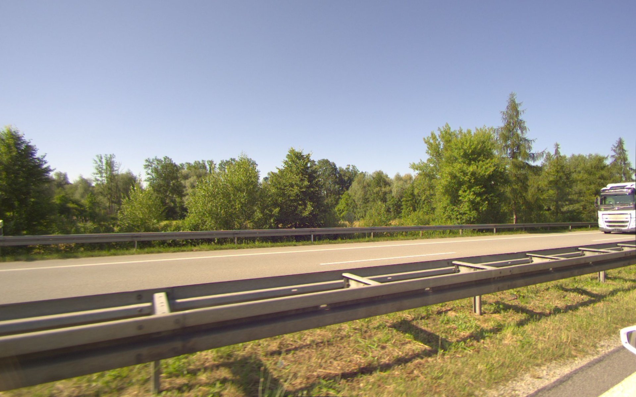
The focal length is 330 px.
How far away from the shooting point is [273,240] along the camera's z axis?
15730 millimetres

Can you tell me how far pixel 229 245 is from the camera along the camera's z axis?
14.4m

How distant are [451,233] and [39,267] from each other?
21164 millimetres

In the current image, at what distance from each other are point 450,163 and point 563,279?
954 inches

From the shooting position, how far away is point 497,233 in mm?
21570

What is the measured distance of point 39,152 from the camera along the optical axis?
47.5 feet

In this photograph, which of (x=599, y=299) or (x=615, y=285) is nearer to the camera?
(x=599, y=299)

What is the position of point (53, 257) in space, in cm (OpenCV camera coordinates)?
(-879, 180, 1074)

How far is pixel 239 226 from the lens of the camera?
17.3 metres

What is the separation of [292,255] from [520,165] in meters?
31.2

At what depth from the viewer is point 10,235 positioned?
11.0m

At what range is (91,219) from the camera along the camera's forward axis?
1501 cm

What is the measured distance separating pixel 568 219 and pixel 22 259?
39236 millimetres

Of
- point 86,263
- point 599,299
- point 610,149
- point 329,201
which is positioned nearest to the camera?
point 599,299

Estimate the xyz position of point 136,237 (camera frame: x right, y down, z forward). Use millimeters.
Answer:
(-7247, 1371, 12866)

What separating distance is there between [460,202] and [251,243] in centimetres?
1976

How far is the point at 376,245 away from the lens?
46.2 ft

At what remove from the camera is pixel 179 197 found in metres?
16.9

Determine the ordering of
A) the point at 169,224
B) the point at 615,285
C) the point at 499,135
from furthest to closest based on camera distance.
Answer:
the point at 499,135, the point at 169,224, the point at 615,285

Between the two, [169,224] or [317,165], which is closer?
[169,224]

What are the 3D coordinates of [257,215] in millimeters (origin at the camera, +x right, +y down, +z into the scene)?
(-3286, 723, 17044)

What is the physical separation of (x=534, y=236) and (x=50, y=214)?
25.5 metres

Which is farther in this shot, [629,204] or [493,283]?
[629,204]
